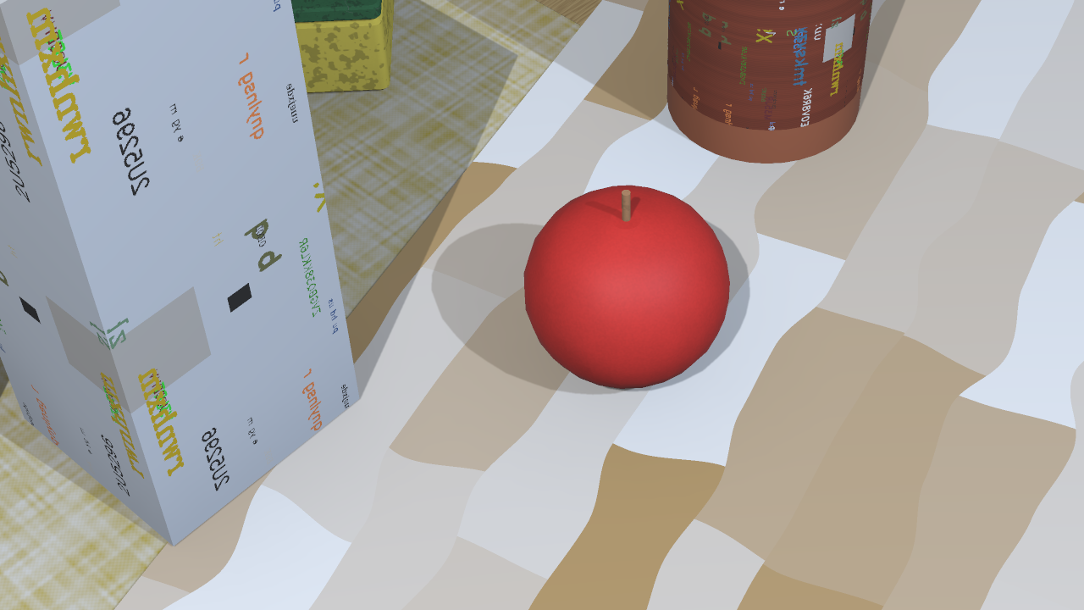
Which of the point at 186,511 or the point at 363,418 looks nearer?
the point at 186,511

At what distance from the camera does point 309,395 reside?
0.516m

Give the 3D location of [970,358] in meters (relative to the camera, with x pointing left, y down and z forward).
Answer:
(-0.130, 0.016, 0.540)

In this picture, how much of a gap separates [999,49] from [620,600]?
0.893ft

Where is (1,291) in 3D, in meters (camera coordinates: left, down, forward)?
(0.145, -0.004, 0.477)

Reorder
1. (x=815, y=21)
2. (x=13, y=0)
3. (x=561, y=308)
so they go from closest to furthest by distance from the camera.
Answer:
(x=13, y=0) < (x=561, y=308) < (x=815, y=21)

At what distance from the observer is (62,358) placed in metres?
0.474

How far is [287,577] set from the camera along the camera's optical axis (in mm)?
494

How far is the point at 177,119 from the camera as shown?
1.374 feet

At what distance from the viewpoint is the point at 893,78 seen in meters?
0.631

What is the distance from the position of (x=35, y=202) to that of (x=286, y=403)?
0.115 metres

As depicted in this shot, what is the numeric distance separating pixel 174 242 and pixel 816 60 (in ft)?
0.763

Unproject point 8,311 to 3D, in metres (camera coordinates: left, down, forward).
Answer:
(0.145, 0.002, 0.484)

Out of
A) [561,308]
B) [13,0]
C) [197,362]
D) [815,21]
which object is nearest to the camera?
[13,0]

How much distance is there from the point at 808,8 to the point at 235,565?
244mm

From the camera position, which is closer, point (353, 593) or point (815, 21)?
point (353, 593)

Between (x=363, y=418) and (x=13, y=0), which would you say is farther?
(x=363, y=418)

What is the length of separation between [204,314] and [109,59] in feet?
0.293

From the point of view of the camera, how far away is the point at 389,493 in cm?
51.3

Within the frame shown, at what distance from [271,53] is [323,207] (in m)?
0.058

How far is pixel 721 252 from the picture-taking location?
51.9cm

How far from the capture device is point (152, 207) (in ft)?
1.401

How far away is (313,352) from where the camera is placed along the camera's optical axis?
1.664ft
